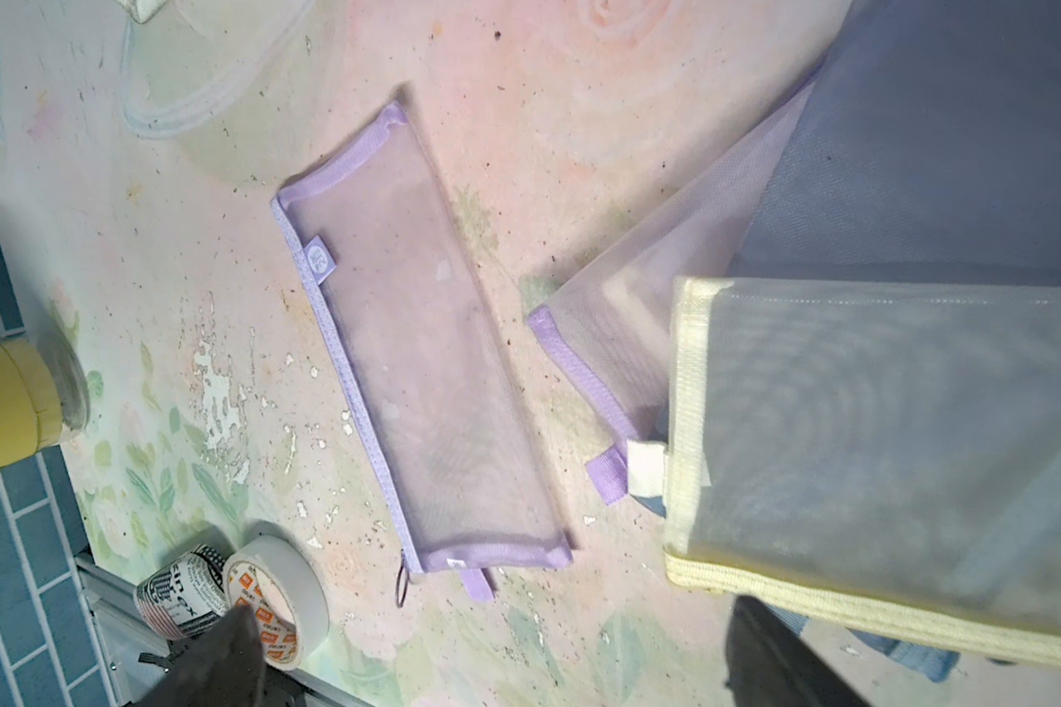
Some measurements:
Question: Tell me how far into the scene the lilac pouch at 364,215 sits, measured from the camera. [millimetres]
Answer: 303 millimetres

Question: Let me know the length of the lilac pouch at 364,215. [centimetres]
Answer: 22.8 centimetres

